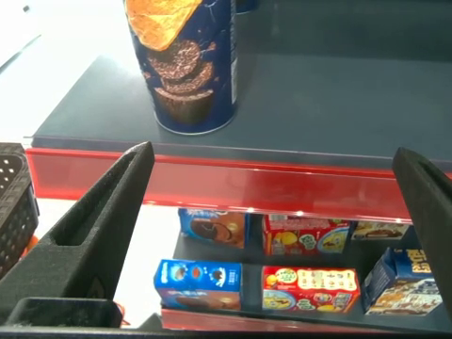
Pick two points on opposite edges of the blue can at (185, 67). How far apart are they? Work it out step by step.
Physical size ≈ 6.0 cm
Opposite edges: (140, 67), (234, 67)
Apparent size = 234 - 140 = 94 px
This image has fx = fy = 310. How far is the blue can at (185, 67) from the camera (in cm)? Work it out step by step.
Distance from the camera = focal length × physical size / apparent size = 310 × 6.0 / 94 = 19.8 cm
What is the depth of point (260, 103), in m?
0.246
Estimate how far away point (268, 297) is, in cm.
47.8
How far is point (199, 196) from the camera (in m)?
0.225
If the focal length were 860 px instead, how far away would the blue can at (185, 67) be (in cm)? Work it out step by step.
Distance from the camera = focal length × physical size / apparent size = 860 × 6.0 / 94 = 54.9 cm
